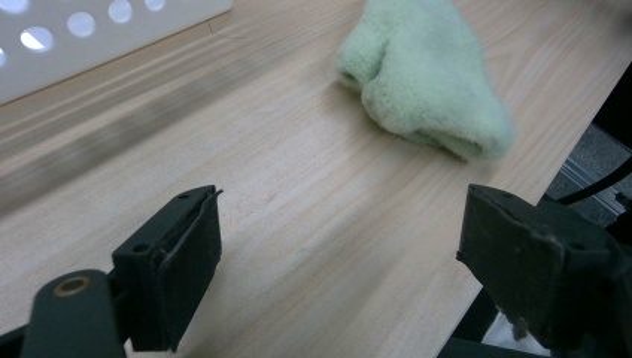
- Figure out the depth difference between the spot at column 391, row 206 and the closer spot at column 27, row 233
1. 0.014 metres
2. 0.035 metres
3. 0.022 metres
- 2.
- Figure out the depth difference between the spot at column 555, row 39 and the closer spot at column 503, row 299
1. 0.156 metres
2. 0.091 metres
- 1.
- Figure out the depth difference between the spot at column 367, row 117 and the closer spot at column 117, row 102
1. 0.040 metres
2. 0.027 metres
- 2.
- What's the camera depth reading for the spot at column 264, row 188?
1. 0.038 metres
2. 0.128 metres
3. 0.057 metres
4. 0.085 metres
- 2.
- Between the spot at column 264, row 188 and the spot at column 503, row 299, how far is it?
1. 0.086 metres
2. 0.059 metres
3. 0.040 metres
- 1.
